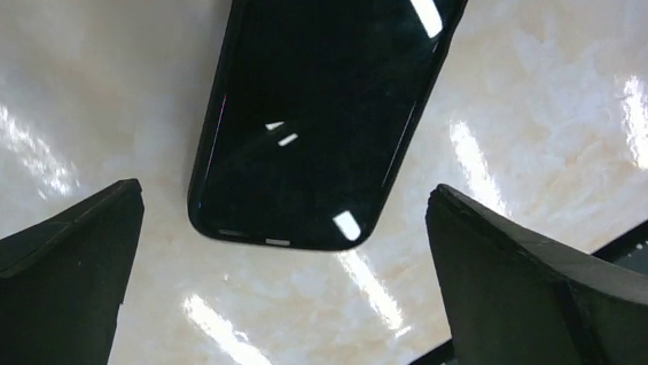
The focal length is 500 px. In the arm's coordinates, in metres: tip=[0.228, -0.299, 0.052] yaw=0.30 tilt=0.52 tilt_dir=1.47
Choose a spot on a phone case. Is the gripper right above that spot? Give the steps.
Phone case: pixel (213, 116)
Going straight down, the gripper lands at: (261, 156)
Error right in the picture ≈ -0.016 m
Error up in the picture ≈ 0.016 m
Picture right, in the arm's axes = (cos(yaw), sin(yaw)) = (cos(0.30), sin(0.30)) = (0.955, 0.296)
Picture up, in the arm's axes = (-sin(yaw), cos(yaw)) = (-0.296, 0.955)
Move = error right * picture right + error up * picture up = -0.016 * (0.955, 0.296) + 0.016 * (-0.296, 0.955) = (-0.020, 0.011) m
Goal = tip + move = (0.228, -0.299) + (-0.020, 0.011) = (0.208, -0.288) m
Length of the move = sqrt((-0.020)^2 + 0.011^2) = 0.023 m
Lined up (within 0.02 m)? 0.023 >= 0.02, so no
